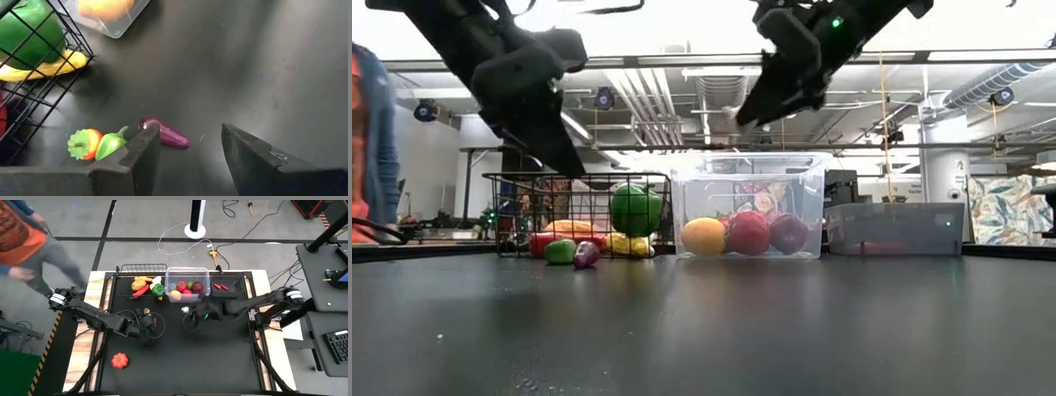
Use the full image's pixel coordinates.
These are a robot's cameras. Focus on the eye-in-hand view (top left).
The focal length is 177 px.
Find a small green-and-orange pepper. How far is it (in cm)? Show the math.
Position in the image: (95, 144)
Opposite edges: (77, 159), (88, 128)
Apparent size = √((88 - 77)² + (159 - 128)²) = 33 px
Real size ≈ 3.3 cm
Distance = focal length · real size / apparent size = 177 · 3.3 / 33 = 17.7 cm
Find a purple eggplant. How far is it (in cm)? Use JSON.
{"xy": [165, 135], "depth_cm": 18.8}
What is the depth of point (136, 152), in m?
0.068
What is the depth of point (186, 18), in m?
0.264
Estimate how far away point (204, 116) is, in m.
0.205
